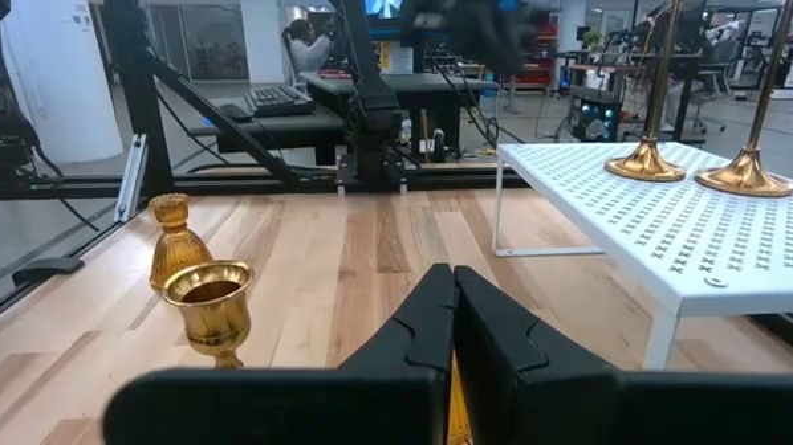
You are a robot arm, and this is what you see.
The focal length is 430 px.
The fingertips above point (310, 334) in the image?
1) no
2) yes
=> 2
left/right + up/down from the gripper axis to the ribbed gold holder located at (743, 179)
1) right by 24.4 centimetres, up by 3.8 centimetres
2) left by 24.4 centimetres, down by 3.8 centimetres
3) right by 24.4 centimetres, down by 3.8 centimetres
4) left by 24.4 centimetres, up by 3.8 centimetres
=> 3
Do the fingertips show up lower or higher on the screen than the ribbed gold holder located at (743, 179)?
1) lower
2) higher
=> 1
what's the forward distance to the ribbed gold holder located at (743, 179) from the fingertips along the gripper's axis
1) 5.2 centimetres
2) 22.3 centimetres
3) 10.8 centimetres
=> 2
